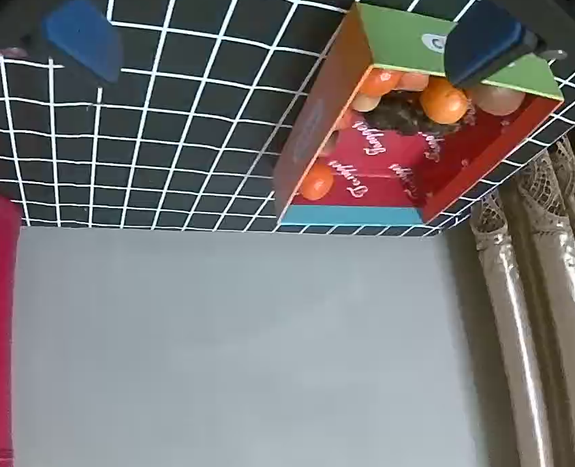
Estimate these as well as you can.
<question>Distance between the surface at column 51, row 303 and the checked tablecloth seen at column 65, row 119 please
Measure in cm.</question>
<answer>27.4</answer>
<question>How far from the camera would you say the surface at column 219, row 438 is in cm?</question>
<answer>58.1</answer>
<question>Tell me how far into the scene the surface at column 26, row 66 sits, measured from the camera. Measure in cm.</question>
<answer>31.6</answer>
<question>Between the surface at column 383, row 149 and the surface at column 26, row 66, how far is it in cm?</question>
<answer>33.2</answer>
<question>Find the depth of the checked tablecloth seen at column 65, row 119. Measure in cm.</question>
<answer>38.3</answer>
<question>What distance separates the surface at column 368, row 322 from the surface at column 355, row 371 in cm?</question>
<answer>7.6</answer>
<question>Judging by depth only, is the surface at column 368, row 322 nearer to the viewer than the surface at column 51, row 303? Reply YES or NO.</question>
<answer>NO</answer>
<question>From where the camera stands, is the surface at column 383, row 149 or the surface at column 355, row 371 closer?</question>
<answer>surface at column 383, row 149</answer>
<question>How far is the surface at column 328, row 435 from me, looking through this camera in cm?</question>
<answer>63.1</answer>
